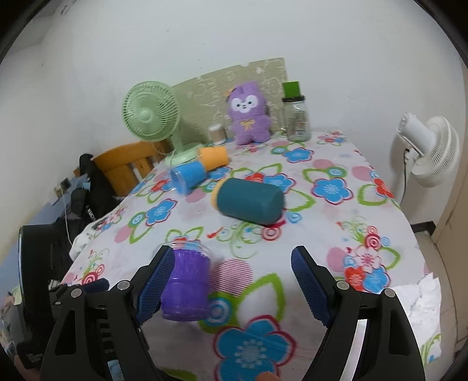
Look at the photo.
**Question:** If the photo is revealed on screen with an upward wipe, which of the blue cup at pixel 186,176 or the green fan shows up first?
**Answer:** The blue cup.

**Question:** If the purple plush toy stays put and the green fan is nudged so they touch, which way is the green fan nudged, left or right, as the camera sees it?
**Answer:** Right.

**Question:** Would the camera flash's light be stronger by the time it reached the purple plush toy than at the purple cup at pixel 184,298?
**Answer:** No.

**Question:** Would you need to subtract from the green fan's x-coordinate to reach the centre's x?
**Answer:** No.

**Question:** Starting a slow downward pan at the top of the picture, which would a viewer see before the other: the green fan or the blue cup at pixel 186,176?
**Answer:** The green fan.

